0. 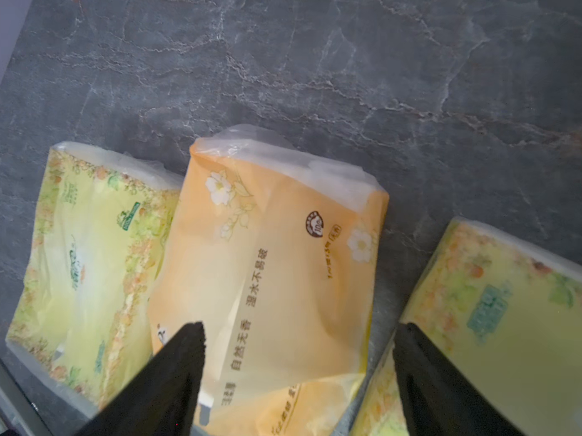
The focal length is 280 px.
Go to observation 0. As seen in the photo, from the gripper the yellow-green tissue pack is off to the left.
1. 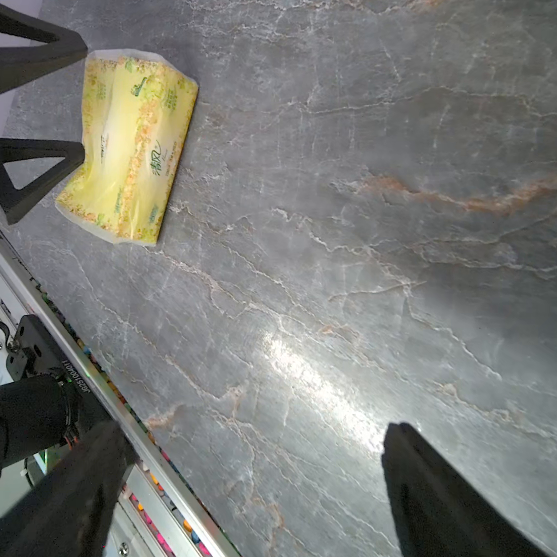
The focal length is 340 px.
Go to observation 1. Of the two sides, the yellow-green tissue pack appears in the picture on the left.
